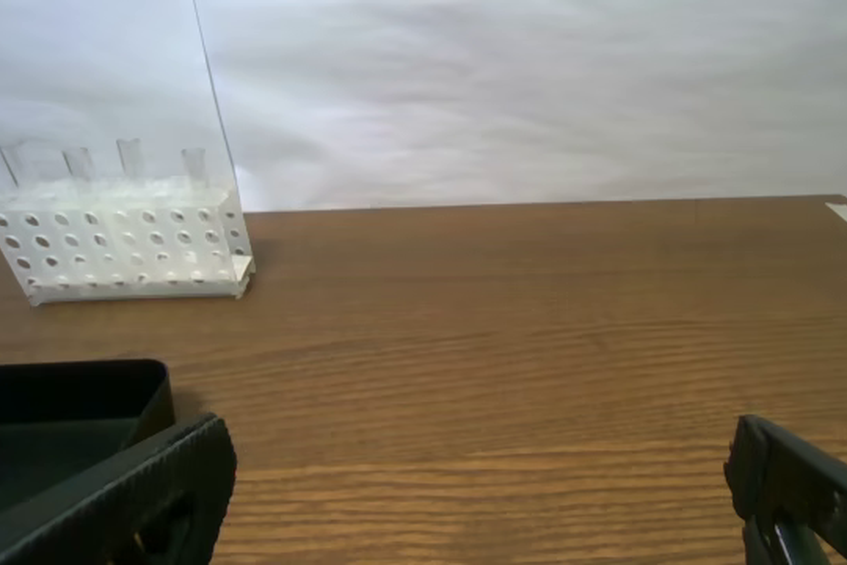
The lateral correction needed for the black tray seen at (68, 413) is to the left.
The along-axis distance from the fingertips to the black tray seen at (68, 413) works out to 13.7 centimeters.
